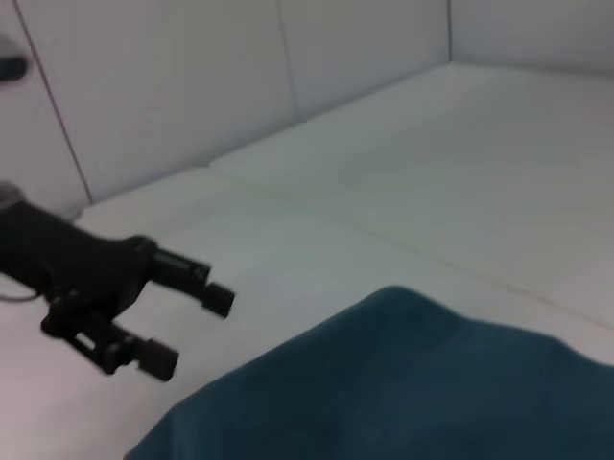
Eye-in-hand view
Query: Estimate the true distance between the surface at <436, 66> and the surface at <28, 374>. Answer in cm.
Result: 98.9 centimeters
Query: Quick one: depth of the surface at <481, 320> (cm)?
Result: 48.3 centimeters
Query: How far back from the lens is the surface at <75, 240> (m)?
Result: 0.401 meters
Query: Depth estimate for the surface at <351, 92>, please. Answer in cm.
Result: 112.4 centimeters
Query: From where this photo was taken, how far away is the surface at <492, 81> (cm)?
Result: 106.9 centimeters
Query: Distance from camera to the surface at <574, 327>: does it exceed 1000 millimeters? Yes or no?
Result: no
